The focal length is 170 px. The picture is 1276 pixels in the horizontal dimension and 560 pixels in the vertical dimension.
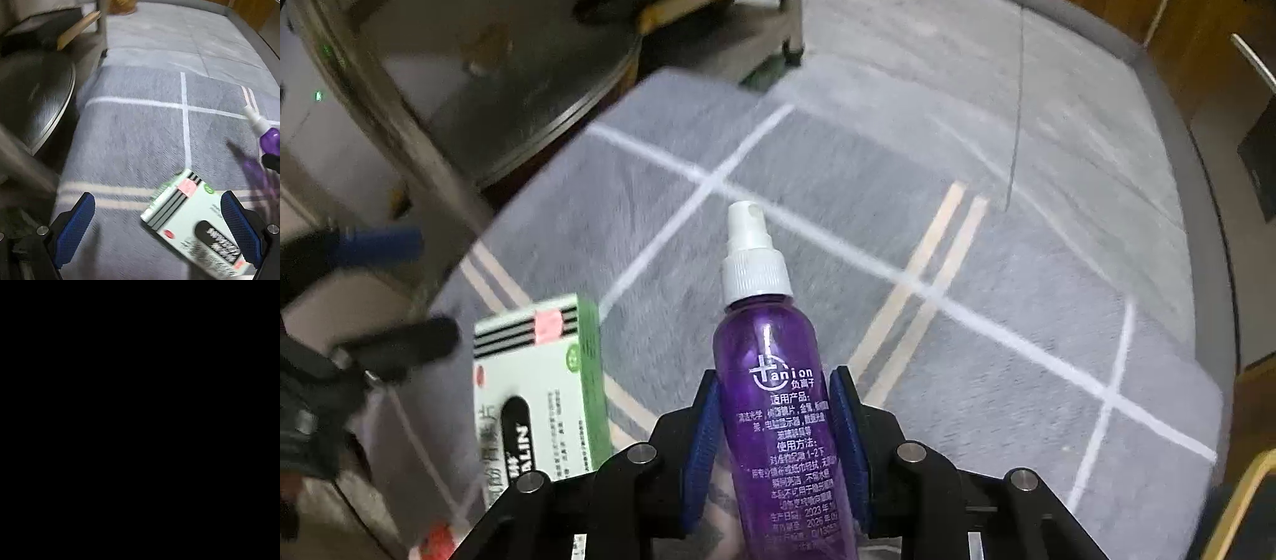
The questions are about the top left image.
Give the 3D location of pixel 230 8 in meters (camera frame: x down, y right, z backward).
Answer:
(-1.078, 0.687, -0.944)

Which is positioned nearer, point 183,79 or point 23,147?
point 23,147

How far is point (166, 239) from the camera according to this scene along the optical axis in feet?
0.443

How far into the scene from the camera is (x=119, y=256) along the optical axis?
5.50 inches

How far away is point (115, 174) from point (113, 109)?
0.085 metres

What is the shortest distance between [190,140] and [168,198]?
8.3cm

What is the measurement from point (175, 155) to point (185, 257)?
11.3cm

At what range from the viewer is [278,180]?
0.183 m

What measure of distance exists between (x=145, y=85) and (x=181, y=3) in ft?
4.198

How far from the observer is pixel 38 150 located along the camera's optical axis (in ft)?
0.675

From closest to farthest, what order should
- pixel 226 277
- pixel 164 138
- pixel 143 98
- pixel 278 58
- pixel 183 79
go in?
1. pixel 226 277
2. pixel 164 138
3. pixel 143 98
4. pixel 183 79
5. pixel 278 58

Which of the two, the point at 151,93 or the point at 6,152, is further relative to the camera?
the point at 151,93

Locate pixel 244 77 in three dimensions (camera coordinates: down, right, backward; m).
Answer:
(-0.289, 0.458, -0.640)

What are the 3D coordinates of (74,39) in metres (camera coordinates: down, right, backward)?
(-0.353, -0.238, -0.507)

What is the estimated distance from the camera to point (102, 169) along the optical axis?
18.2 centimetres

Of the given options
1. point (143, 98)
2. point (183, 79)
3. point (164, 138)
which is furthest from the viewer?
point (183, 79)

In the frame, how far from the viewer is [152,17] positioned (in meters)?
0.859

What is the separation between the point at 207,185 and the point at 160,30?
0.874 meters

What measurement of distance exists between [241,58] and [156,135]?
842 millimetres

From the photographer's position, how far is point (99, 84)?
0.243m

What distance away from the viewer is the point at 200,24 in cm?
87.2

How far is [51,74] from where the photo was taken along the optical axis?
25.6cm

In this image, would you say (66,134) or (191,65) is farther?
(191,65)
